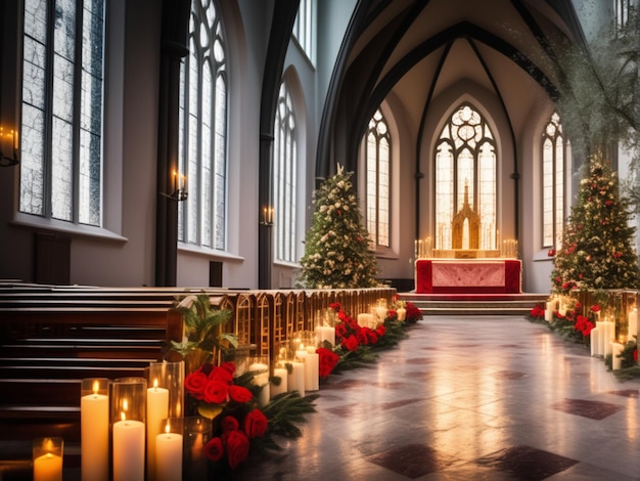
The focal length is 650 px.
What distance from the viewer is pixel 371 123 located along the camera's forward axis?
23672 millimetres

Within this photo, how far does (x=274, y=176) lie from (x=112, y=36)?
24.8 feet

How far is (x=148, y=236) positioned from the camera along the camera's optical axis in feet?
30.0

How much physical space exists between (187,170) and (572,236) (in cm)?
828

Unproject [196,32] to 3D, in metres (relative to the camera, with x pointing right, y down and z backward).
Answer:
(-2.16, -3.65, -11.38)

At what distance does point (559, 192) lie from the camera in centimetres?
2269

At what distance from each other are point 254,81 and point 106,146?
571 centimetres

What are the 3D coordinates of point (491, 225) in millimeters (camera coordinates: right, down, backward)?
(6139, -531, -23219)

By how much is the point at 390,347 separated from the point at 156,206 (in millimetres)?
3863

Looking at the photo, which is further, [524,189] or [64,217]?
[524,189]

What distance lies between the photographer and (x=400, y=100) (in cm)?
2428

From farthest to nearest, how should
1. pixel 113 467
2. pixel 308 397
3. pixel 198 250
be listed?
pixel 198 250 > pixel 308 397 > pixel 113 467

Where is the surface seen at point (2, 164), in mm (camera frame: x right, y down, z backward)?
(-2799, -672, -5711)

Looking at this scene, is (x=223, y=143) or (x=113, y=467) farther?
(x=223, y=143)

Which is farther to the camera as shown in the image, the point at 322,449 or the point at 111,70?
the point at 111,70

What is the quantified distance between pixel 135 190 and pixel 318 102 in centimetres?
1014

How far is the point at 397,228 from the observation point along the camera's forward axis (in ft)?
79.5

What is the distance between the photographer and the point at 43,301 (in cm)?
384

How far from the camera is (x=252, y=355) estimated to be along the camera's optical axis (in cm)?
461

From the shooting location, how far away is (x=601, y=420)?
13.9 ft

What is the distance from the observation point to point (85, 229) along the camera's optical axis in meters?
7.74

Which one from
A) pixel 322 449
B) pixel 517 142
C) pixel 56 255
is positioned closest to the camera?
pixel 322 449

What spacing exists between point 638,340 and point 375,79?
15.1 metres
